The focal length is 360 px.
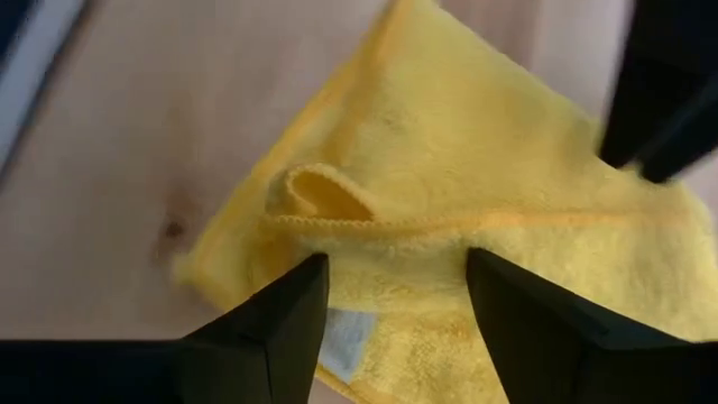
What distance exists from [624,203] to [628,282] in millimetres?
31

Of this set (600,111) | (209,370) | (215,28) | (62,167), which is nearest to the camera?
(209,370)

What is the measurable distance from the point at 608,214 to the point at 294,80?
0.438ft

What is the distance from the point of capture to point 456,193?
0.415ft

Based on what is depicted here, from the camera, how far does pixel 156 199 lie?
0.12 metres

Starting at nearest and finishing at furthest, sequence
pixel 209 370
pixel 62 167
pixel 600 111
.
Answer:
pixel 209 370
pixel 62 167
pixel 600 111

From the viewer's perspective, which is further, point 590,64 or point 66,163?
point 590,64

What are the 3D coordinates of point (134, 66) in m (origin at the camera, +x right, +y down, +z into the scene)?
(-0.077, -0.047, 0.121)

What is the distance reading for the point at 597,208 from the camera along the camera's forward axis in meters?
0.14

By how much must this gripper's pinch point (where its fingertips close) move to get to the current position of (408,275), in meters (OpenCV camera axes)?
(0.004, 0.002, 0.000)

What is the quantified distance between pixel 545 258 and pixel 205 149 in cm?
12.3

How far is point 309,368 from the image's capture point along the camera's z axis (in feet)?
0.30

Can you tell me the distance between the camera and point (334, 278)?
107 millimetres

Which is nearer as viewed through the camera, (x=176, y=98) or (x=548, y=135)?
(x=176, y=98)

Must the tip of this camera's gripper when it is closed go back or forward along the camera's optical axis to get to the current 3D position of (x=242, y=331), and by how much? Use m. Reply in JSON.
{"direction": "back", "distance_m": 0.050}

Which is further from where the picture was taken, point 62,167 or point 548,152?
point 548,152

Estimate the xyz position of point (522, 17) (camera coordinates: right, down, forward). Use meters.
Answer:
(0.082, -0.096, 0.183)

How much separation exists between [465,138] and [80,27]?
137mm

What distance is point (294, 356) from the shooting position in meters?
0.08

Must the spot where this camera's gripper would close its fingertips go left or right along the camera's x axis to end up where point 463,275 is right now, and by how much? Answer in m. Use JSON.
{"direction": "right", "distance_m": 0.021}

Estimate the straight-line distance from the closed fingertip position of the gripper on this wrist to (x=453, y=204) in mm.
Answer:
33

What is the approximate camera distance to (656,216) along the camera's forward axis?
150 millimetres

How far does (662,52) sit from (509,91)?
49mm

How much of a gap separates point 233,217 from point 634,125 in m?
0.14

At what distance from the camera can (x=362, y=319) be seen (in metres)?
0.11

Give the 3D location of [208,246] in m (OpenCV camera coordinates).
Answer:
(-0.048, 0.012, 0.114)

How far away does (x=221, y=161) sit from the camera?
12.5 centimetres
